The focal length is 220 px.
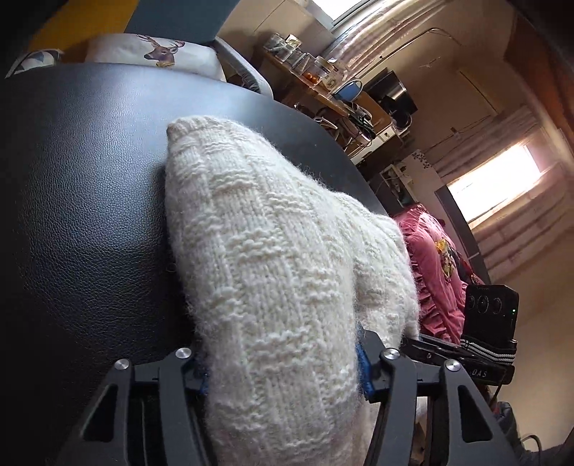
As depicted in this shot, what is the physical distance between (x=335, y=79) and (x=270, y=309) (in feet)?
4.88

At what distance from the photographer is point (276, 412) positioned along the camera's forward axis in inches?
2.40

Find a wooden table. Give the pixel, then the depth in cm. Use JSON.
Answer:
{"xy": [316, 90], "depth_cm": 85.3}

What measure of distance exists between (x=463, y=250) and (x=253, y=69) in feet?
9.12

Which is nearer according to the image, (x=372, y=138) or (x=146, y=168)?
(x=146, y=168)

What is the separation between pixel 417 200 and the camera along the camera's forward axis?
2.26 meters

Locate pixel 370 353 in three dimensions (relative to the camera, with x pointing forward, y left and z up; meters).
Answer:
(0.085, -0.037, -0.045)

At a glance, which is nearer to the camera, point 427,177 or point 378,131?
point 378,131

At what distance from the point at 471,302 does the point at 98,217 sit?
15.17 inches

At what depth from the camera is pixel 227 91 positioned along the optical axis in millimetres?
315

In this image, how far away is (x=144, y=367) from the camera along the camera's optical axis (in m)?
0.07

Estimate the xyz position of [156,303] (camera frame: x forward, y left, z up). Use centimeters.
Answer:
(11.7, 8.0, -3.3)

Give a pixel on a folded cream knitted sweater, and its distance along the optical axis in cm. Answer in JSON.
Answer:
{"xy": [273, 272], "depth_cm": 7.9}

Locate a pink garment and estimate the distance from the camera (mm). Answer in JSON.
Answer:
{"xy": [434, 272], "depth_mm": 749}

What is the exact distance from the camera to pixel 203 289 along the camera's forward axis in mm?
79

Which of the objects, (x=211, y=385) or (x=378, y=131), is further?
(x=378, y=131)

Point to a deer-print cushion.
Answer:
(158,54)

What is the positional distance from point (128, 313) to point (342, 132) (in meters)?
1.77

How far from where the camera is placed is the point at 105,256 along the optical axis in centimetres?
10.4

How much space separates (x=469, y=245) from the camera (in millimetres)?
1976

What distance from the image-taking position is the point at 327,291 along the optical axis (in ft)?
0.28
